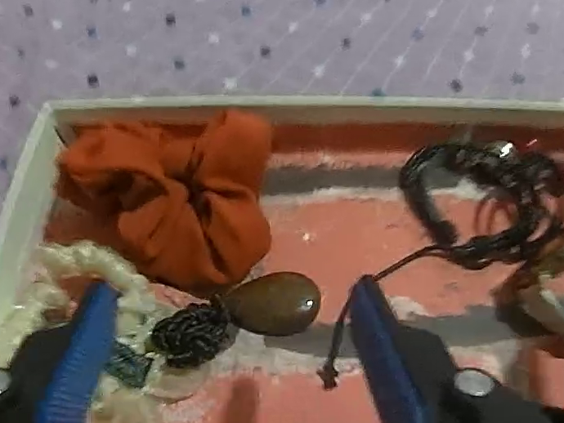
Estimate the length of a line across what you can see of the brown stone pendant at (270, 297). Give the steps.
Real size ≈ 2.6 cm
Endpoints: (262, 275), (285, 337)
Size in pixels = √((285 - 262)² + (337 - 275)²) = 66 px
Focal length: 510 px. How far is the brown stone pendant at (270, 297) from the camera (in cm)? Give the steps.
Distance = focal length × real size / size in pixels = 510 × 2.6 / 66 = 20.1 cm
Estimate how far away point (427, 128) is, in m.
0.23
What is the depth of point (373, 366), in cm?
9.2
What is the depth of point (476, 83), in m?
0.28
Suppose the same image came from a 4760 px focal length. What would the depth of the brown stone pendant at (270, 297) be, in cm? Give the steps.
Distance = focal length × real size / size in pixels = 4760 × 2.6 / 66 = 187.5 cm
